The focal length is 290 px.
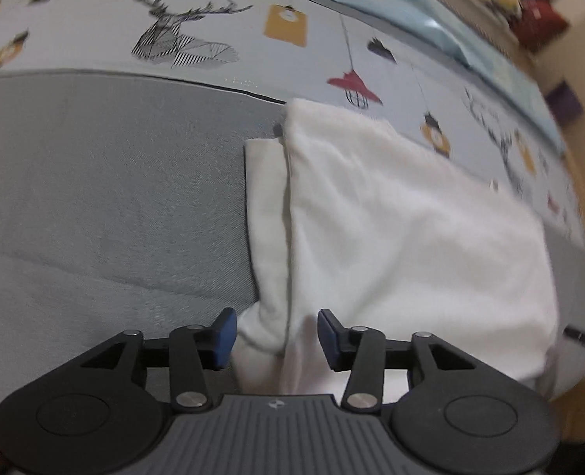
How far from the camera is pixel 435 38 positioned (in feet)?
1.715

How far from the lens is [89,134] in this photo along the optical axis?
0.657ft

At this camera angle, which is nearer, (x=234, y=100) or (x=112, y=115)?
(x=112, y=115)

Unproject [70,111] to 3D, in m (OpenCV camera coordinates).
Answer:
(-0.210, -0.123, 0.199)

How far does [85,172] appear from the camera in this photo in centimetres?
19.0

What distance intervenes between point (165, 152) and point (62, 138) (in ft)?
0.343

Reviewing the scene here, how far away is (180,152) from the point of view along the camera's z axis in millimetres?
226

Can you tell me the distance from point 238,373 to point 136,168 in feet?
0.579

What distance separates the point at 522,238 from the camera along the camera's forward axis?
1.001ft

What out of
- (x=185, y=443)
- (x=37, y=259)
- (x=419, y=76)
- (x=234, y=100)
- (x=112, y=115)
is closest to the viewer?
(x=185, y=443)

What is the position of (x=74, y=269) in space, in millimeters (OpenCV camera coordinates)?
(-157, 22, 165)

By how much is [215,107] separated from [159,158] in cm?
7.9

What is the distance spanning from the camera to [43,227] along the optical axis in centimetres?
16.3

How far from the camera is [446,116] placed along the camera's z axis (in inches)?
16.17

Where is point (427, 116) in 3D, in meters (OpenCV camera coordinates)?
(0.207, -0.185, 0.384)

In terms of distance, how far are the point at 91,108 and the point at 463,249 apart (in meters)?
0.389

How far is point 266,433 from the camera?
0.050 m

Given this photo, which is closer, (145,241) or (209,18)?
(145,241)

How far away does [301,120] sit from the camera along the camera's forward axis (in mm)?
234

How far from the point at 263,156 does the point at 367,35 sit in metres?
0.386

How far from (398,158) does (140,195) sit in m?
0.229

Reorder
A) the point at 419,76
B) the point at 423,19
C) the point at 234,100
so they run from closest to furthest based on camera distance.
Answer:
the point at 234,100 → the point at 419,76 → the point at 423,19

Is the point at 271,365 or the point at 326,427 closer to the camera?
the point at 326,427
